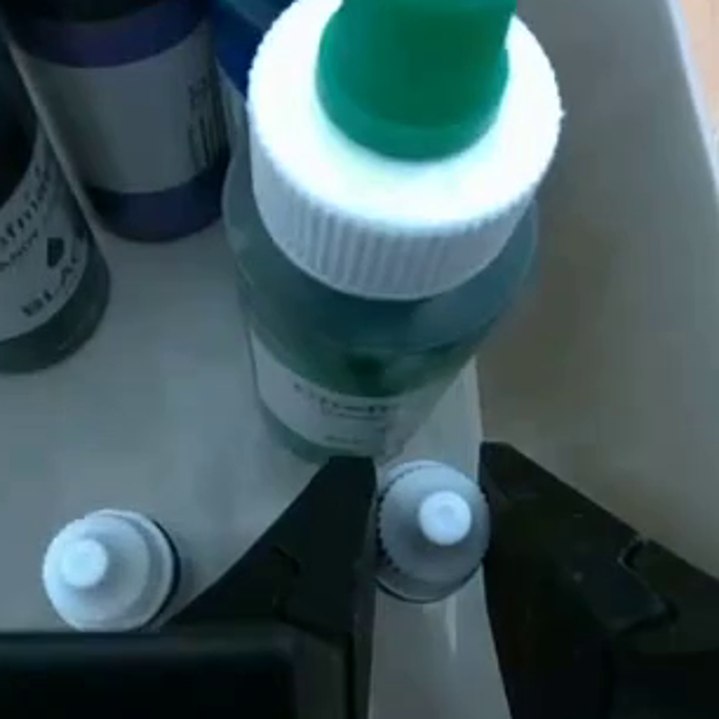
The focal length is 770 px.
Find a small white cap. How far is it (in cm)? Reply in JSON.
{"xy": [433, 508], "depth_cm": 8.9}
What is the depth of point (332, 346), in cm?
7.4
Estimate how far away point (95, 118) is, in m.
0.115
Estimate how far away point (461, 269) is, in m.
0.063
